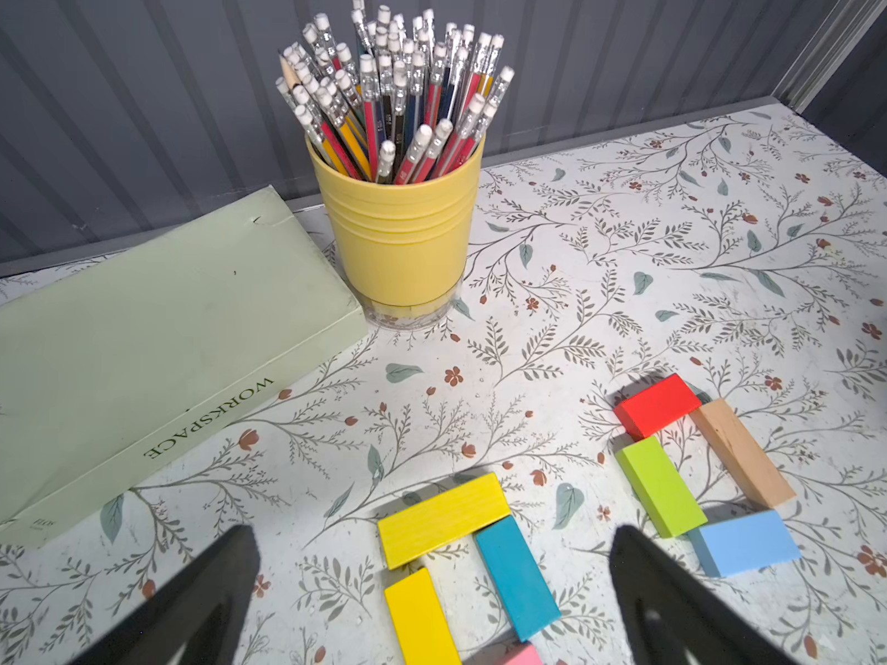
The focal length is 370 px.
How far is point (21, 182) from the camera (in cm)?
36.0
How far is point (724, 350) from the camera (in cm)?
34.1
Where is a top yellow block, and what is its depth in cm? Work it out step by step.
Position in the image: (441, 519)
Edges: (382, 547), (503, 492)
Apparent span = √((503 − 382)² + (547 − 492)²) = 133 px
Physical span ≈ 8.9 cm
Distance = focal length × physical span / apparent span = 370 × 8.9 / 133 = 24.8 cm
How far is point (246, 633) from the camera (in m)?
0.235
